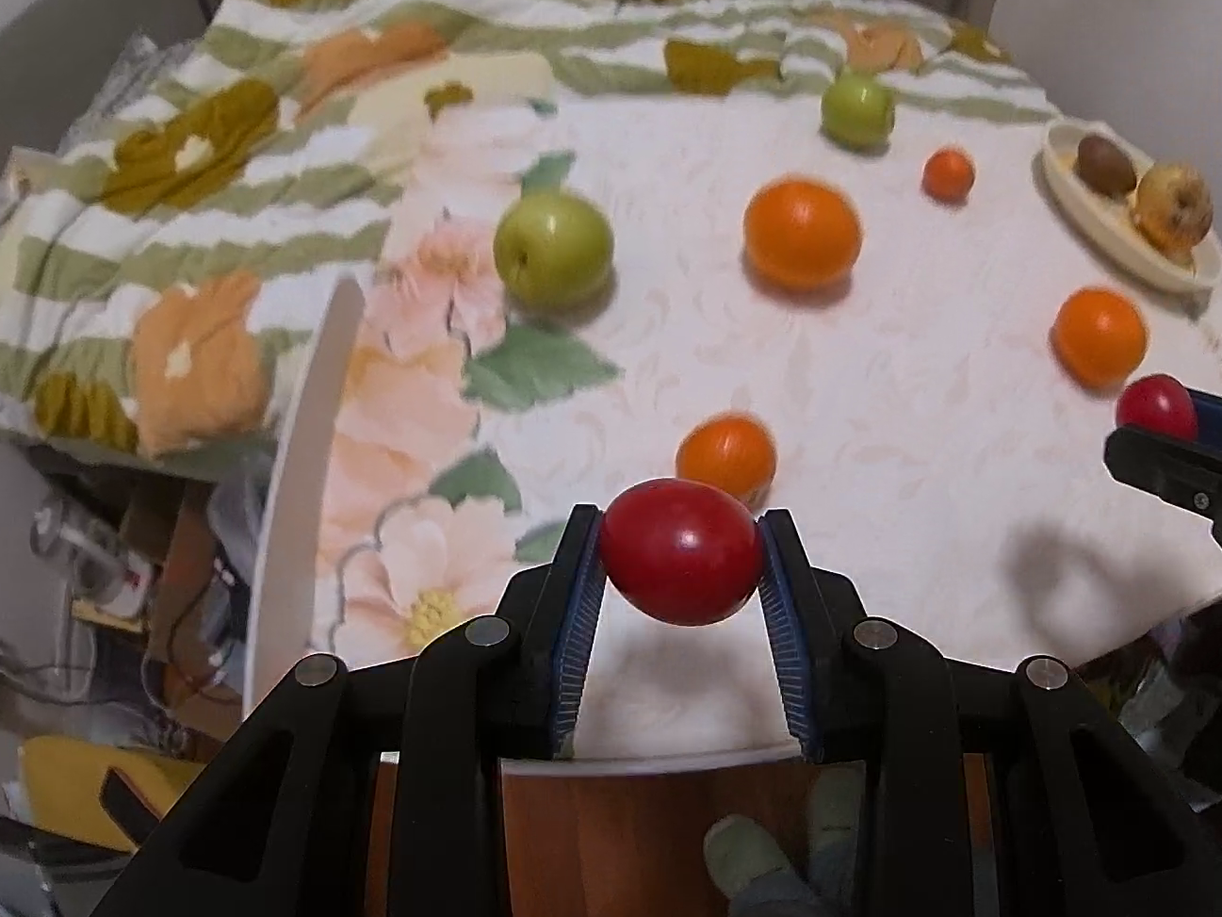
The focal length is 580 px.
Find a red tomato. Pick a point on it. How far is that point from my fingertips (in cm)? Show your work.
Where the fingertips would meet: pixel (681, 528), depth ~ 13.1 cm
Red tomato: pixel (678, 546), depth ~ 10.0 cm
Ahead = object depth - fingertip depth = 10.0 - 13.1 = -3.1 cm
Right of the fingertips ~ 0.0 cm
Down from the fingertips ~ -0.5 cm
Total distance = sqrt(ahead**2 + right**2 + down**2) = sqrt((-3.1)**2 + 0.0**2 + (-0.5)**2) = 3.1 cm
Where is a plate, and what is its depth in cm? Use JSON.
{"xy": [1102, 218], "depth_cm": 31.3}
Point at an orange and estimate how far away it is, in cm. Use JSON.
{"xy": [805, 235], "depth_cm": 25.6}
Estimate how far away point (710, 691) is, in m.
0.17
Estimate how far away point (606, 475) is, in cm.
22.5
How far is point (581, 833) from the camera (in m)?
0.67
